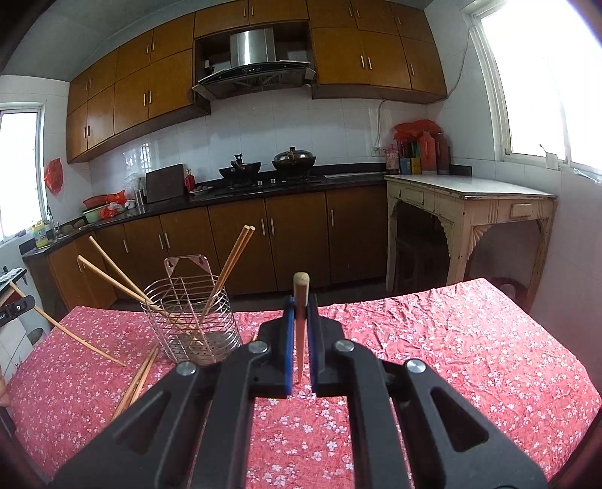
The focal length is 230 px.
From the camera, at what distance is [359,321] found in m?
0.41

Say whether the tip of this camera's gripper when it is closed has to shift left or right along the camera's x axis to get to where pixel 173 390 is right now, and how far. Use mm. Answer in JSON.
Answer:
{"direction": "left", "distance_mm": 41}

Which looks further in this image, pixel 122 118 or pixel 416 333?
pixel 122 118

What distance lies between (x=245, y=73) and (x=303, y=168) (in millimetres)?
804

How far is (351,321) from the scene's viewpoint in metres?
0.41

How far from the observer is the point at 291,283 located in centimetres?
158.5

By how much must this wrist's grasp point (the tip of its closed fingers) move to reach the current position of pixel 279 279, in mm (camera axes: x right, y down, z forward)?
(-141, 195, 1439)

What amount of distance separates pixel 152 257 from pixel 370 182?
1.60 meters

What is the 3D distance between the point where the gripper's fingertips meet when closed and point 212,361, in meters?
0.28

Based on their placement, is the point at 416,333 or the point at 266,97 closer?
the point at 416,333

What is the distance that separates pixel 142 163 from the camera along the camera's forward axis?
5.703ft

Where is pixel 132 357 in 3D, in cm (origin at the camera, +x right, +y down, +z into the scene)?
(-31.9, 21.3, 31.7)

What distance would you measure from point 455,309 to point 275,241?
119.2 cm

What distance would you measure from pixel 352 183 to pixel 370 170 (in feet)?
2.06

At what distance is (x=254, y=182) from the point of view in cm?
159.2

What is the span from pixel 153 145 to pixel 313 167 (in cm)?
151.4

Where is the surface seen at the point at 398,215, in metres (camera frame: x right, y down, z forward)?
(0.619, -0.189, 1.356)

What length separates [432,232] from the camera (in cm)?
126.2

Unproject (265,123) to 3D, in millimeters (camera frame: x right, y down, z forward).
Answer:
(-287, -1010, 1710)

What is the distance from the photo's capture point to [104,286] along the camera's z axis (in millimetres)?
1419

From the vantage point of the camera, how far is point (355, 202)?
140.3 centimetres

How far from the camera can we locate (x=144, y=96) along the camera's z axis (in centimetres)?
121.6

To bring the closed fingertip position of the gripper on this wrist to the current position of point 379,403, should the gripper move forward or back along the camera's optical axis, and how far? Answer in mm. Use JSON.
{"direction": "back", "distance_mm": 78}

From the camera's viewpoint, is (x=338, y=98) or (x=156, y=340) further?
(x=338, y=98)

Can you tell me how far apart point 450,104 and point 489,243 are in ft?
3.84
